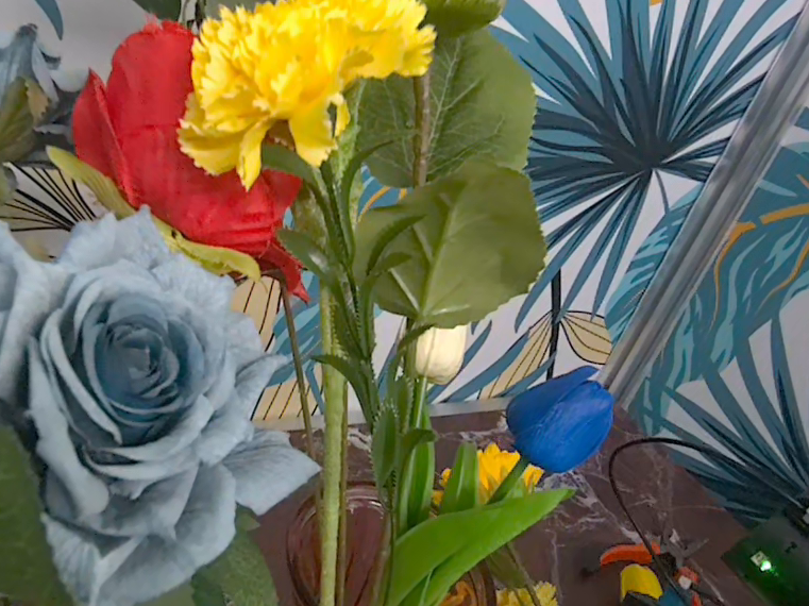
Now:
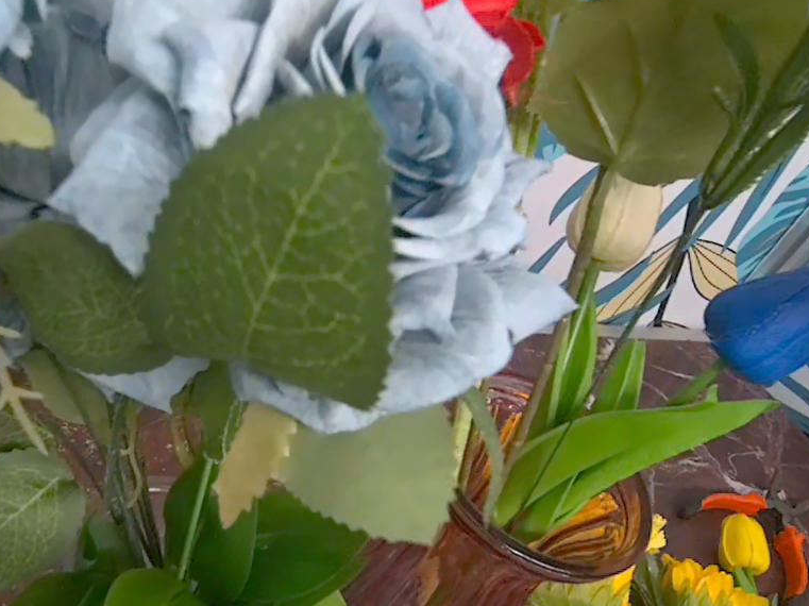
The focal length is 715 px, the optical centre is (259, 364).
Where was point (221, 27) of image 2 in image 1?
out of view
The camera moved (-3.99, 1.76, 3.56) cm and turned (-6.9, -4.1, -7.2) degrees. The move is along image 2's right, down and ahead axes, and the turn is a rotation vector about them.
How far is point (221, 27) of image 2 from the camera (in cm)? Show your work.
Same point in image 1: out of view, so can't triangulate
Estimated depth ≈ 10.8 cm
